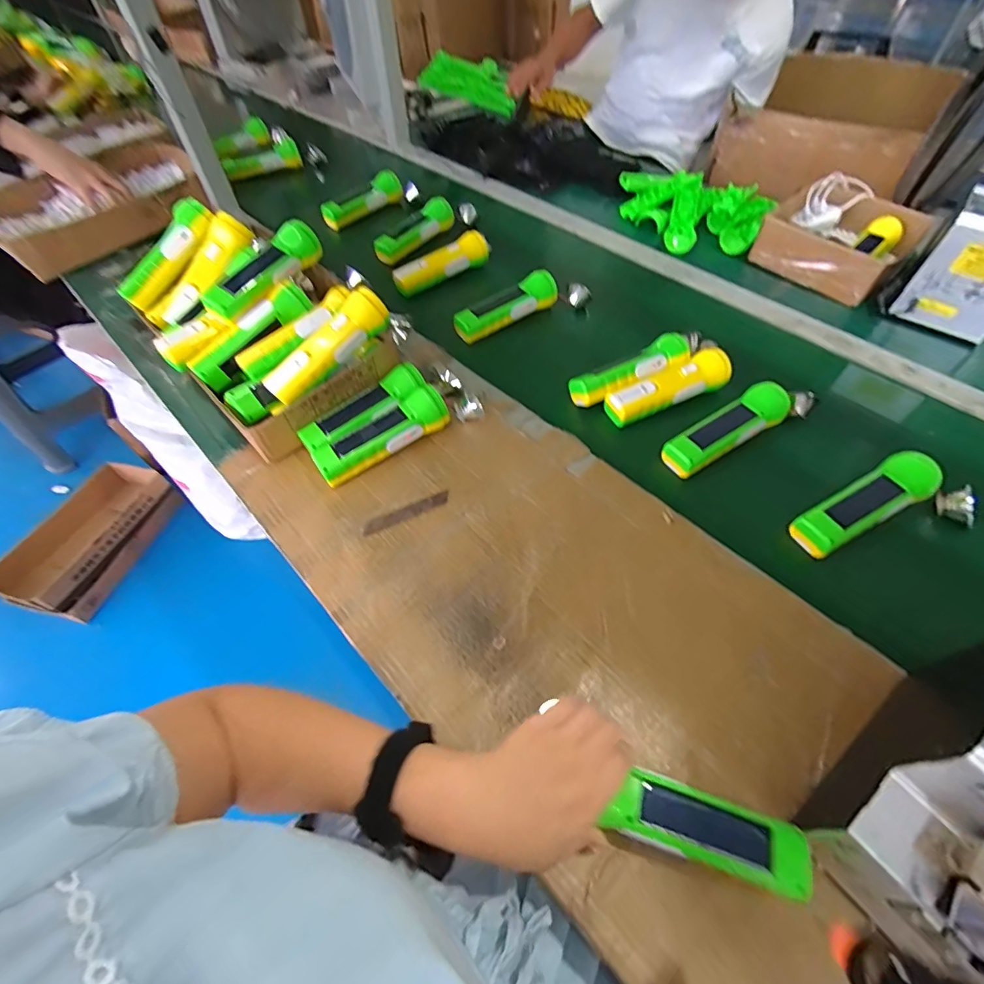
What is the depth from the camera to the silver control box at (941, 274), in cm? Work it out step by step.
Edges: (979, 182), (978, 344)
True size across the line of sight: about 22.8 cm
Size in the image = sqrt((979 - 978)^2 + (344 - 182)^2) = 162 px
Focal length: about 470 px
Depth = focal length * true size / size in the image = 470 * 22.8 / 162 = 66.1 cm
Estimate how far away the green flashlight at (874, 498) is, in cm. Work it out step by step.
Edges: (794, 542), (936, 462)
True size across the line of sight: about 17.2 cm
Size in the image = sqrt((936 - 794)^2 + (542 - 462)^2) = 163 px
Depth = focal length * true size / size in the image = 470 * 17.2 / 163 = 49.6 cm
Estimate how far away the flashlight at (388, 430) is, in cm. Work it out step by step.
Edges: (319, 472), (444, 400)
True size across the line of sight: about 17.3 cm
Size in the image = sqrt((444 - 319)^2 + (472 - 400)^2) = 144 px
Depth = focal length * true size / size in the image = 470 * 17.3 / 144 = 56.5 cm
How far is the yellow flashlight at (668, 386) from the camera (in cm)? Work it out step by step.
Edges: (609, 418), (729, 358)
True size across the line of sight: about 17.5 cm
Size in the image = sqrt((729 - 609)^2 + (418 - 358)^2) = 134 px
Depth = focal length * true size / size in the image = 470 * 17.5 / 134 = 61.4 cm
